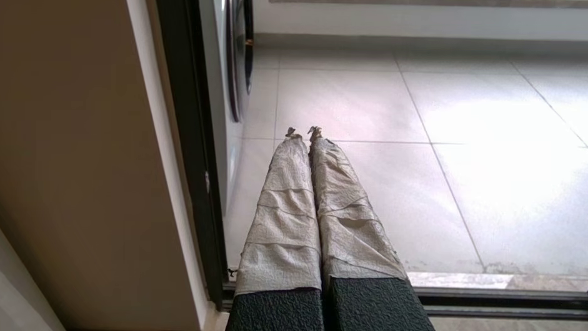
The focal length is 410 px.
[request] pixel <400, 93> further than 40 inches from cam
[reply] Yes
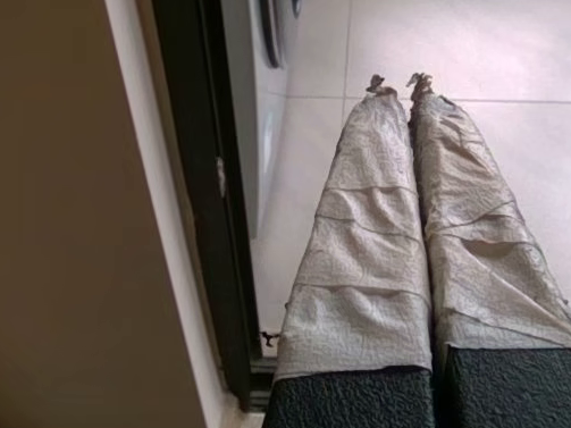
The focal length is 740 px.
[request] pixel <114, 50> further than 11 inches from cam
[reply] Yes
